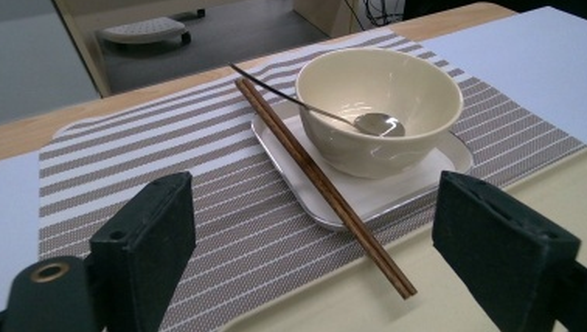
Estimate depth: the chopsticks @ (323,186). I need it in m. 0.242m
Give the 3D distance separating the spot at (128,256) and the chopsticks @ (323,186). I need it in m. 0.189m
What's the z-distance of the spot at (266,323) from the camera? I need it in m. 0.195m
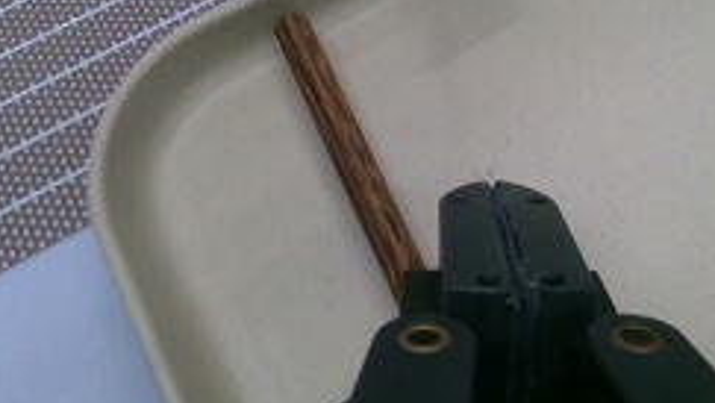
Estimate depth: the spot at (127,351). I need it in m. 0.122m
Give the 3D distance separating the spot at (684,172) and the brown chopstick @ (336,119). I need it in m. 0.068m
What's the z-distance of the spot at (713,169) from the camera? I need it in m. 0.116m
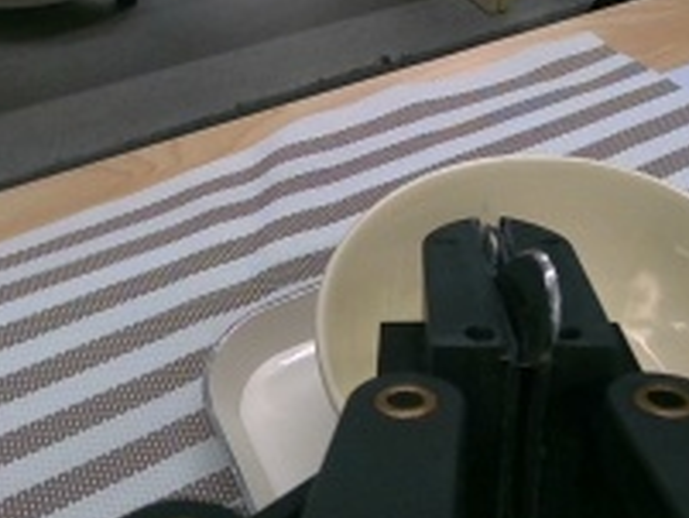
Estimate depth: the spot at (73,296). I need it in m. 0.282m
Give the 3D distance separating the spot at (546,5) and the spot at (73,296). I need it in m. 1.589m
What's the z-distance of the spot at (22,173) from the camera? I need it in m. 1.297m
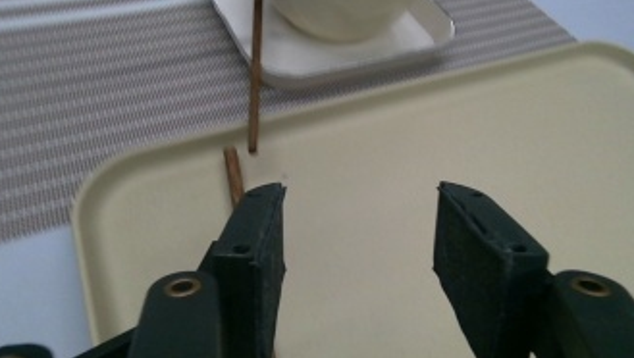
Estimate depth: the chopstick @ (234,168). I need it in m. 0.210m
Give the 3D distance separating the chopstick @ (234,168) and the spot at (611,0). I need it in m. 0.390m
What's the z-distance of the spot at (357,110) from the camera? I need it in m. 0.244m
